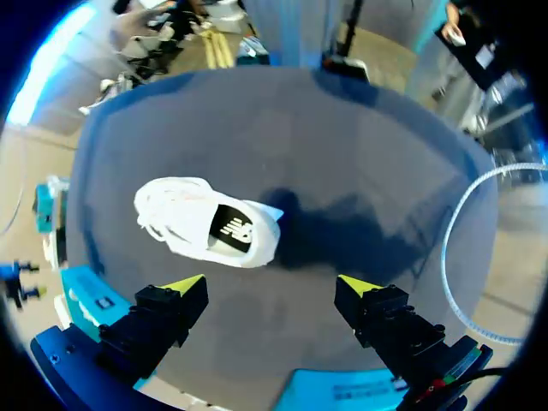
1. How far away from the viewer does pixel (x=222, y=257) sit?
(A) 0.683 m
(B) 0.223 m
(C) 0.390 m
(B) 0.223 m
2. How far would I have to move to get from pixel (x=372, y=220) to pixel (x=364, y=92) in a straight line?
(A) 0.172 m
(B) 0.113 m
(C) 0.263 m
(C) 0.263 m
3. Need depth of pixel (x=372, y=220) from the camera.
(A) 0.163 m
(B) 0.280 m
(B) 0.280 m
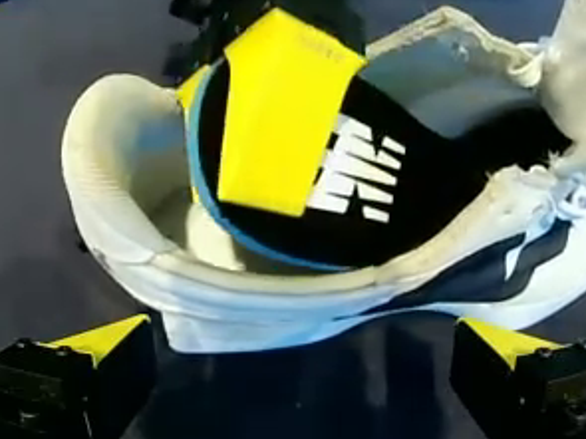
4. How far away from the viewer does pixel (x=167, y=404) sit?
(A) 0.175 m
(B) 0.124 m
(C) 0.088 m
(A) 0.175 m
5. How far would I have to move to get from pixel (x=197, y=142) to pixel (x=211, y=392) in a straight line?
(A) 0.066 m
(B) 0.253 m
(C) 0.129 m
(D) 0.497 m
(C) 0.129 m
6. Need depth of pixel (x=88, y=432) from the camera.
(A) 0.068 m
(B) 0.044 m
(A) 0.068 m
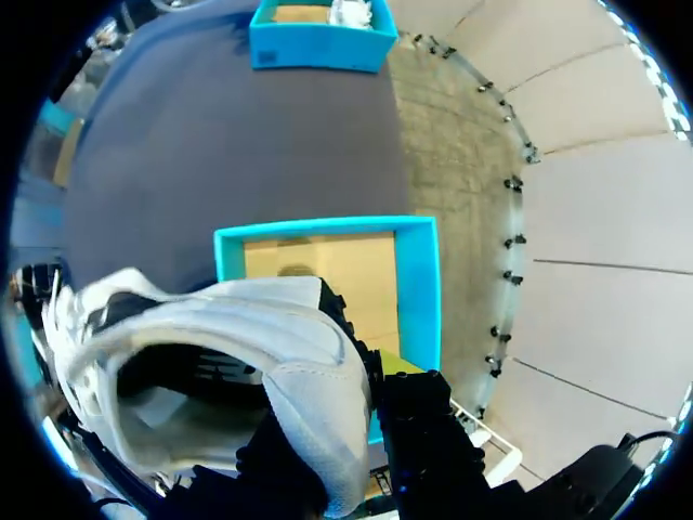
7. How far away from the viewer does pixel (x=482, y=262) sit?
(A) 1.536 m
(B) 0.479 m
(C) 2.750 m
(D) 0.858 m
(A) 1.536 m
8. How far would I have to move to get from pixel (x=431, y=151) to pixel (x=314, y=138) in a straight line?
(A) 1.234 m
(B) 0.659 m
(C) 0.188 m
(D) 0.352 m
(A) 1.234 m
9. Need depth of pixel (x=431, y=151) from the camera.
(A) 0.735 m
(B) 1.353 m
(C) 0.400 m
(B) 1.353 m
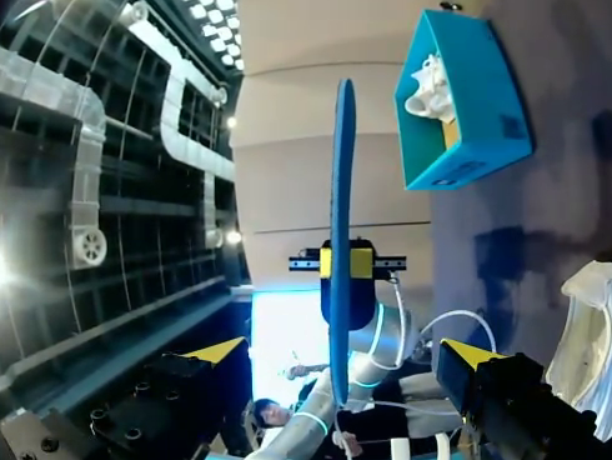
10. How far away from the viewer does pixel (x=214, y=69) sit?
(A) 10.358 m
(B) 4.774 m
(C) 2.200 m
(D) 22.474 m
(B) 4.774 m
11. How far would I have to move to get from pixel (x=486, y=120) to pixel (x=251, y=31) in a straight line?
(A) 6.785 m
(B) 3.936 m
(C) 2.284 m
(C) 2.284 m
12. Need depth of pixel (x=291, y=28) from the camera.
(A) 2.971 m
(B) 1.742 m
(C) 5.068 m
(B) 1.742 m
